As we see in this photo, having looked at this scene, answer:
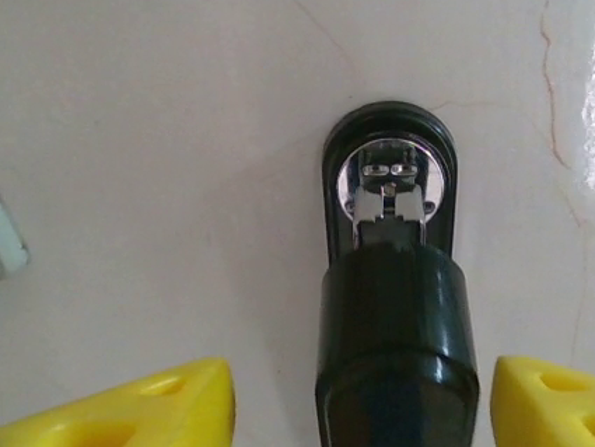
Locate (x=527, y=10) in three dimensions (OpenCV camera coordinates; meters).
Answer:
(0.057, -0.053, 0.127)

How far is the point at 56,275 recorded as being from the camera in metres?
0.182

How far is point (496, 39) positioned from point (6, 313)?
17.4 centimetres

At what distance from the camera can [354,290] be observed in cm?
9.4

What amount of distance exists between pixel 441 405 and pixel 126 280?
0.123 metres

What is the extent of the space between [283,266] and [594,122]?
98mm

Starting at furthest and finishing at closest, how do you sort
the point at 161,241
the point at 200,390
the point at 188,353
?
the point at 188,353 > the point at 161,241 > the point at 200,390

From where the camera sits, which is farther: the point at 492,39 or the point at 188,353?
the point at 188,353

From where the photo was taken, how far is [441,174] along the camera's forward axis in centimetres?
14.2

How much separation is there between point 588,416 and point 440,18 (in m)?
0.098

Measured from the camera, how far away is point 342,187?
0.477 feet

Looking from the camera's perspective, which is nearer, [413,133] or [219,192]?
[413,133]

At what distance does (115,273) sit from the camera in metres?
0.179

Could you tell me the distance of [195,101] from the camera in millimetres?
149

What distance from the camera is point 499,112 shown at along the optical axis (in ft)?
0.461

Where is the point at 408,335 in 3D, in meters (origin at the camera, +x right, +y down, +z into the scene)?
(0.017, 0.017, 0.084)

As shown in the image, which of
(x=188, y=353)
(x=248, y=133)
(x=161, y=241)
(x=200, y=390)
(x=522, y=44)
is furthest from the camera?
(x=188, y=353)

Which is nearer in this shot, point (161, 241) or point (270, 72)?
point (270, 72)

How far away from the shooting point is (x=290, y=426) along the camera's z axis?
8.01 inches

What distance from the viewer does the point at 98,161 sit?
6.34 inches

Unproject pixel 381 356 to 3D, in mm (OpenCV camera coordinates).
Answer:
(13, 20, 83)

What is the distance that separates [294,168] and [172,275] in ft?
0.176
